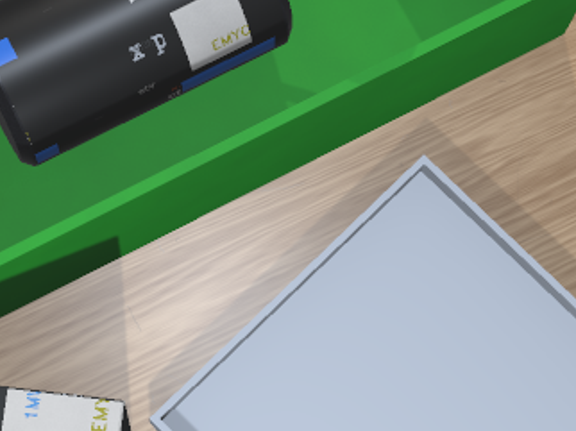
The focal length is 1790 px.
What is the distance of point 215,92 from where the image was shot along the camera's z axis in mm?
750

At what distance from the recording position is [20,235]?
729 mm

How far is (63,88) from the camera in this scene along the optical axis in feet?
2.244

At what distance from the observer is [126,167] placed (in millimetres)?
739

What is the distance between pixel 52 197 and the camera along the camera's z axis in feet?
2.409

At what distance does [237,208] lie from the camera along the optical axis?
74.0 cm

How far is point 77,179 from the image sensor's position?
737mm

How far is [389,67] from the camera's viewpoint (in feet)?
2.231
